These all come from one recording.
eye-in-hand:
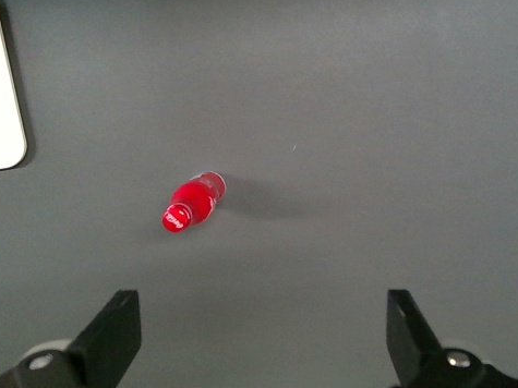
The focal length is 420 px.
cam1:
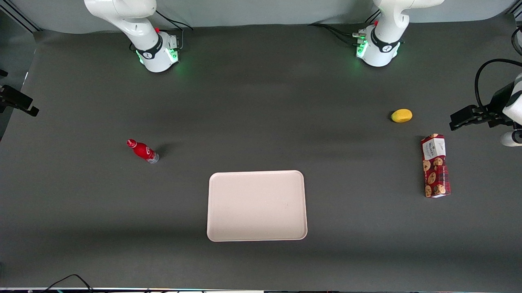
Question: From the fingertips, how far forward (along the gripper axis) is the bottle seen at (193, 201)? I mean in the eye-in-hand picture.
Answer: It's 33.4 centimetres.

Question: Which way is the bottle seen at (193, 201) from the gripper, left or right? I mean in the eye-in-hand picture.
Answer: Left, I think.

